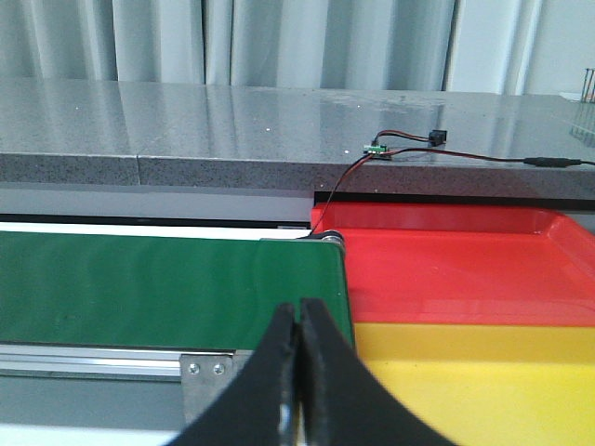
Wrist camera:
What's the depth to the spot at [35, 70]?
123.0 cm.
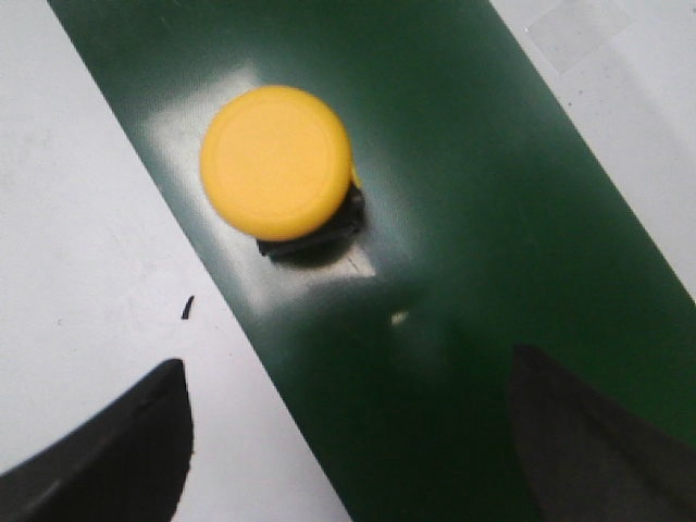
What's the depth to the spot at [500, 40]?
20.8 cm.
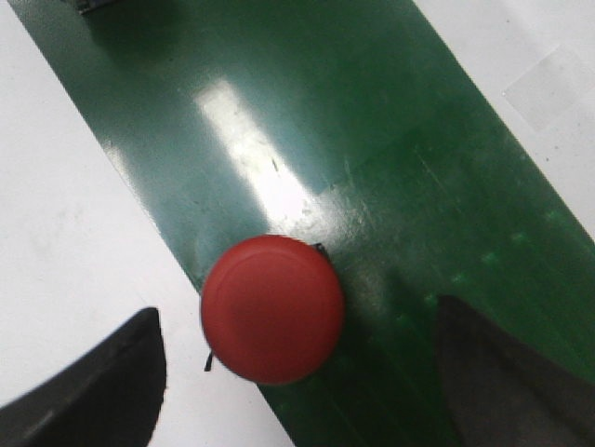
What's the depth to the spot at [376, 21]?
20.1 cm.
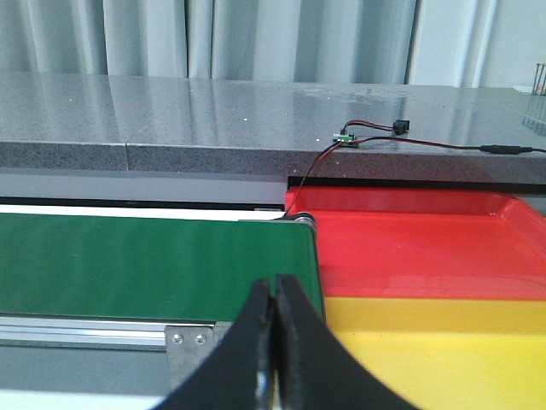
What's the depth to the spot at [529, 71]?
115.2 cm.
